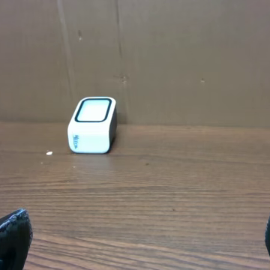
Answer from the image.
camera range to the white barcode scanner @ (93, 125) (centimetres):
51.4
the surface at (23, 64) camera range (centimetres):
66.3
camera-nearest of the surface at (263, 61) and the surface at (151, 117):
surface at (263, 61)
